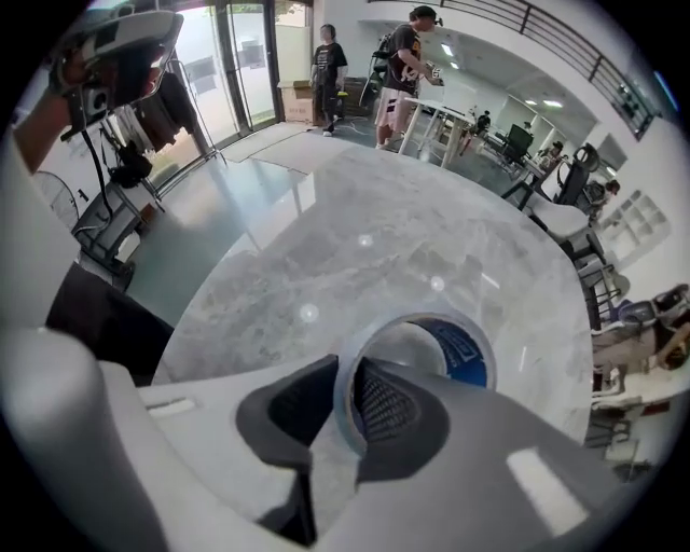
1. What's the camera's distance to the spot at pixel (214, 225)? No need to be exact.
Approximately 1.21 m.
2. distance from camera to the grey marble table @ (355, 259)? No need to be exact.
Approximately 0.18 m.
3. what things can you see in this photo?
there's a gripper holding a roll of tape over a marble table, with people, chairs, a cardboard box and a clothes rack in the background.
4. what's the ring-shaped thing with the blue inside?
it's a roll of tape.
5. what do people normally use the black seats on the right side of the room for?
sitting on
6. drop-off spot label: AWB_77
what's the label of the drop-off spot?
the drop-off spot is labelled AWB_77.
